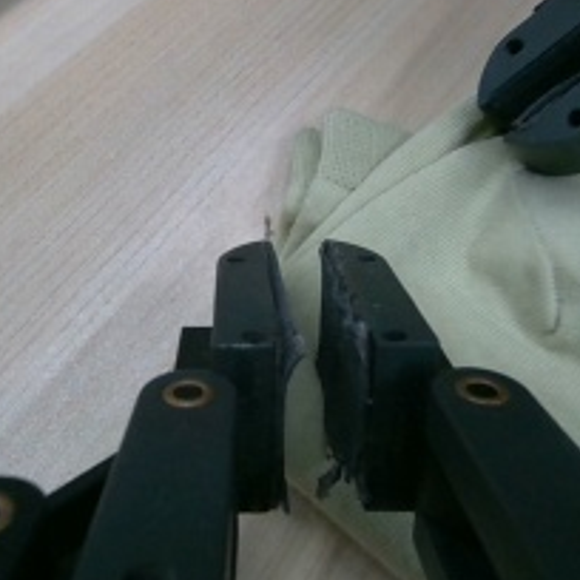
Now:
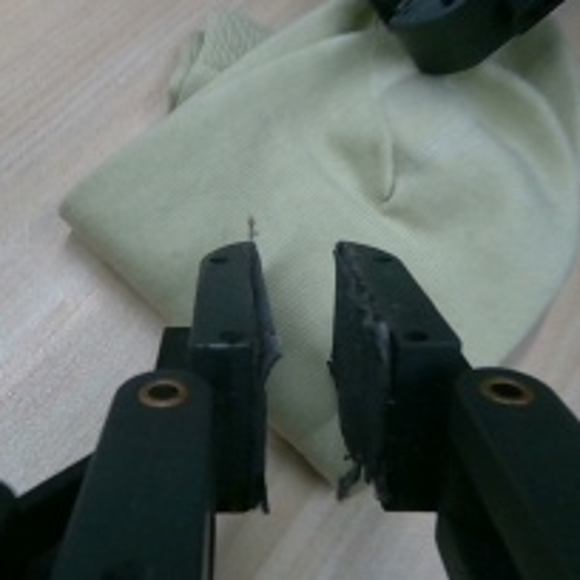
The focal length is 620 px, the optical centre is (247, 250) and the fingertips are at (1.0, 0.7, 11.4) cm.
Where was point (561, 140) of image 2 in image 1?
out of view
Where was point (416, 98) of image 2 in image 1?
[573, 212]
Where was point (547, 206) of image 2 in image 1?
out of view
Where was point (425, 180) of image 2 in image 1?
out of view
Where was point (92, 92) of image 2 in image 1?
[193, 201]
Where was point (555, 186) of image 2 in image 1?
out of view
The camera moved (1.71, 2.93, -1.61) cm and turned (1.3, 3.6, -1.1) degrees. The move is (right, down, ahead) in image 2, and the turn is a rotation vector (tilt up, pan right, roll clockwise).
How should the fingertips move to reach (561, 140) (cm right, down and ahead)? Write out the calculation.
In image 1: out of view, so can't triangulate
Estimated depth ~ 12.8 cm
Right of the camera = (x - centre x) * depth / focal length = (561 - 247) * 12.8 / 620 = 6.5 cm
Down from the camera = (y - centre y) * depth / focal length = (140 - 250) * 12.8 / 620 = -2.3 cm
From the fingertips = (right, down, depth) - fingertips = (6.5, -2.3, 12.8) - (1.0, 0.7, 11.4) = (5.5, -3.0, 1.4) cm
Is that point where the fingertips would close? no
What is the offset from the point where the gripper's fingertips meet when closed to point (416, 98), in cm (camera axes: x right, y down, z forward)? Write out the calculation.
In image 1: (573, 212)
Lens distortion: small
Corrected for the turn = (573, 212) rotated by (-1.3, -3.6, 1.1) degrees = (525, 233)
Shift in y = 233 - 98 = 135 px
Pixels from centre = 233 - 250 = -17 px
Depth = (focal length * move down - pixels from centre * move ahead) / shift = (620 * 2.93 - (-17) * (-1.61)) / 135 = (1816.6 - 27.37) / 135 = 1789.23 / 135 = 13.3 cm
Right of the camera = (x - centre x) * depth / focal length = (416 - 247) * 13.3 / 620 = 3.6 cm
Down from the camera = (y - centre y) * depth / focal length = (98 - 250) * 13.3 / 620 = -3.3 cm
From the fingertips = (right, down, depth) - fingertips = (3.6, -3.3, 13.3) - (1.0, 0.7, 11.4) = (2.6, -4.0, 1.9) cm
Is that point where the fingertips would close? no
